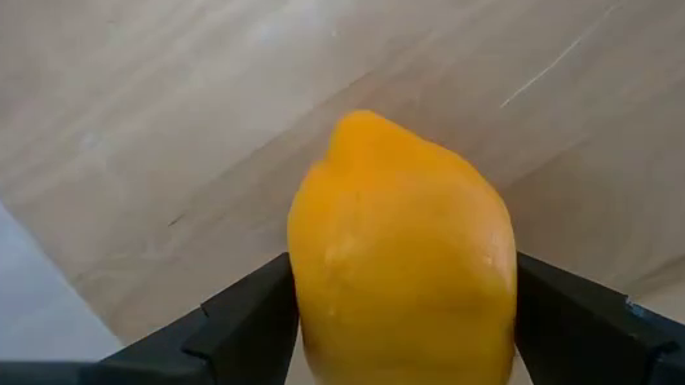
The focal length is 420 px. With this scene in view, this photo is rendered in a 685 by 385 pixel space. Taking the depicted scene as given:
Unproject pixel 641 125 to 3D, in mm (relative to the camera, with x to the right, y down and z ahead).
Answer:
(81, -18, 109)

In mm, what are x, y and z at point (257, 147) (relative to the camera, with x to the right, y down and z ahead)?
(-23, -12, 117)

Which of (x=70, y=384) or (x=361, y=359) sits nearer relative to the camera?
(x=70, y=384)

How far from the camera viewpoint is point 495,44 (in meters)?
0.11

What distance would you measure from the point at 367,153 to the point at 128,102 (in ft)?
0.23

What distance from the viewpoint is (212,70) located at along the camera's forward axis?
0.368ft

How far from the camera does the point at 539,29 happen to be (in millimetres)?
105

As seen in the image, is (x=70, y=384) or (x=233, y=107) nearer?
(x=70, y=384)

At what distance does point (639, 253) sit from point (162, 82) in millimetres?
143

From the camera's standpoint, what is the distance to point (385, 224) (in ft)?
0.26

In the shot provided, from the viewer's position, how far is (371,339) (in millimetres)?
81

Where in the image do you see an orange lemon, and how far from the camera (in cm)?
(402, 248), 7.9 cm

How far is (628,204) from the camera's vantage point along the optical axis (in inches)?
4.51

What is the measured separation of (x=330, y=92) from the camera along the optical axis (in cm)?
11.2

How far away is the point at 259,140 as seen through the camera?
116 millimetres

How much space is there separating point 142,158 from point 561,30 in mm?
117

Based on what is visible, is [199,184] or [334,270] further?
[199,184]

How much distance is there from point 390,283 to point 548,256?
0.216 ft
